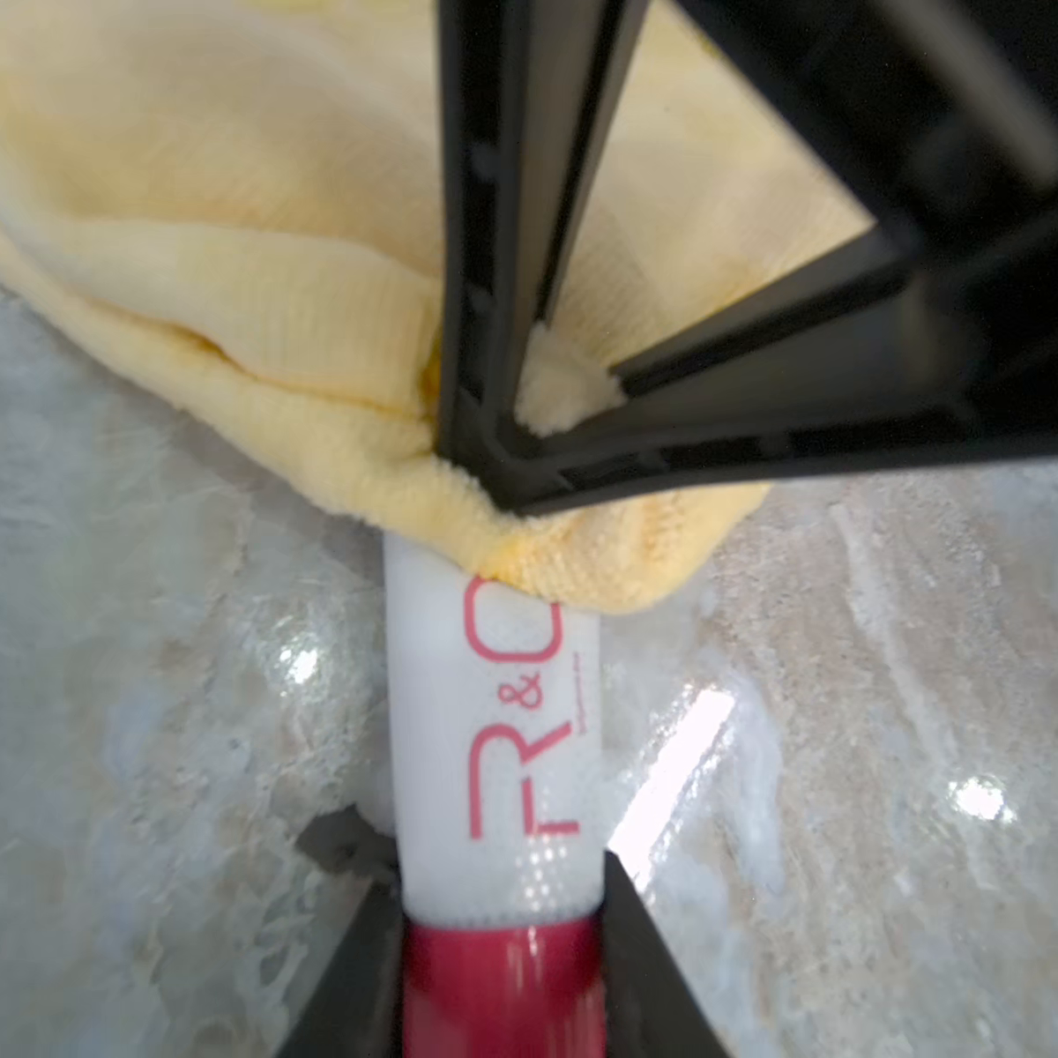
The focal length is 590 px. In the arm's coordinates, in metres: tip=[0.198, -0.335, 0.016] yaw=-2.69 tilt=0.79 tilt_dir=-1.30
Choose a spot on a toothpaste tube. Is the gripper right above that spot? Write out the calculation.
Toothpaste tube: at (494, 733)
Where the gripper would land: (506, 867)
Error right in the image ≈ -0.006 m
Error up in the image ≈ 0.020 m
Image right, in the arm's axes = (cos(yaw), sin(yaw)) = (cos(-2.69), sin(-2.69)) = (-0.900, -0.436)
Image up, in the arm's axes = (-sin(yaw), cos(yaw)) = (0.436, -0.900)
Move = error right · image right + error up · image up = -0.006 · (-0.900, -0.436) + 0.020 · (0.436, -0.900) = (0.014, -0.015) m
Target = tip + move = (0.198, -0.335) + (0.014, -0.015) = (0.212, -0.350) m
Length of the move = √(0.014² + (-0.015)²) = 0.021 m
Lined up (within 0.02 m)? 0.021 ≥ 0.02, so no
